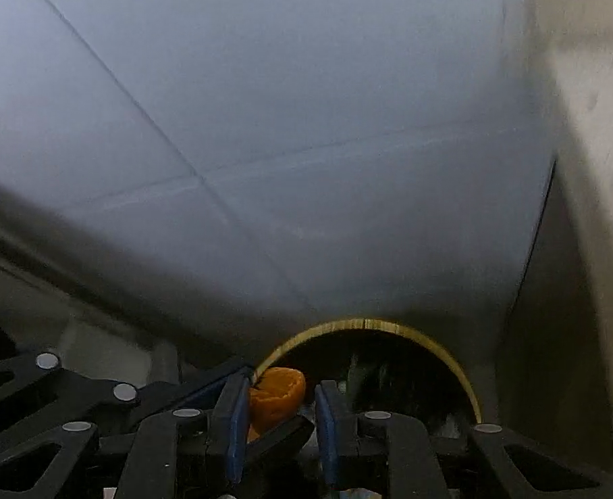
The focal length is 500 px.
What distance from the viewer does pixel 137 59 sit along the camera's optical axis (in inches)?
9.14

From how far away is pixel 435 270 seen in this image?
0.470 metres

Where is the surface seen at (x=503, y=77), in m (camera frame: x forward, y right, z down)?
(0.241, 0.104, -0.090)

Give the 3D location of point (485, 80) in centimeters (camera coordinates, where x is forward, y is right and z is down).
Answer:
(24.4, 9.4, -8.9)

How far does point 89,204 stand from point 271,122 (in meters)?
0.170

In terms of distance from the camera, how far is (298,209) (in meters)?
0.378

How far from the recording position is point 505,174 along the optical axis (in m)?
0.323

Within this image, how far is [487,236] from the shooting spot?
408mm

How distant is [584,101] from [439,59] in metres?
0.084

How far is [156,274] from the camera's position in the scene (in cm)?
48.9

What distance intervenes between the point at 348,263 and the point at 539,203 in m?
0.182

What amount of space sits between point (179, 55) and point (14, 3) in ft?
0.288

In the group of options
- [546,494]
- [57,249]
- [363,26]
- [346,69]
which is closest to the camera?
[546,494]

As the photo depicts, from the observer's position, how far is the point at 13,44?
0.692 ft

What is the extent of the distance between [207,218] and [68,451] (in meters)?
0.321

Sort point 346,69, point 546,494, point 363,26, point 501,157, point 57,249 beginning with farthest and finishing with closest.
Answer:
1. point 57,249
2. point 501,157
3. point 346,69
4. point 363,26
5. point 546,494

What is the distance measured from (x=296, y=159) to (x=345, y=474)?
9.81 inches

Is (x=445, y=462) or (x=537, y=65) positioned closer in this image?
(x=445, y=462)

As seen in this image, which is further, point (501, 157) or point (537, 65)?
point (501, 157)

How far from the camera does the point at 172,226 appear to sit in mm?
400

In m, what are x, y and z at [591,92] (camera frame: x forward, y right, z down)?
(0.172, 0.113, -0.063)

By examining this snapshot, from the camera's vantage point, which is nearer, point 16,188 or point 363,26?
point 363,26

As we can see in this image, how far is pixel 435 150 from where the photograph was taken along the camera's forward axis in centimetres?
30.4
